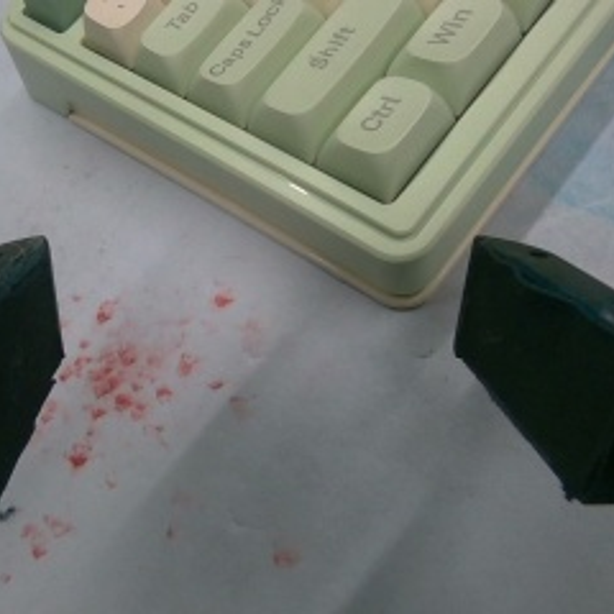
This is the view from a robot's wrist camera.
The width of the Ctrl key located at (387, 136) is 0.022 m.
